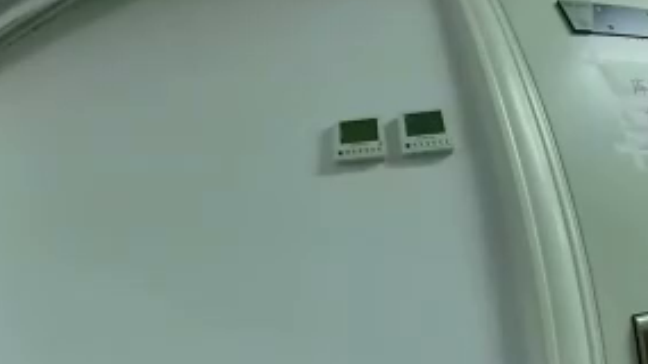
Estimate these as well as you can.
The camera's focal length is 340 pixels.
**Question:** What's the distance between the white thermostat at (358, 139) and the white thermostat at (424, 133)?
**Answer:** I'd say 11.4 cm.

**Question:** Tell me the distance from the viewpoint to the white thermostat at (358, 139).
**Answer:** The white thermostat at (358, 139) sits about 58.4 cm away.

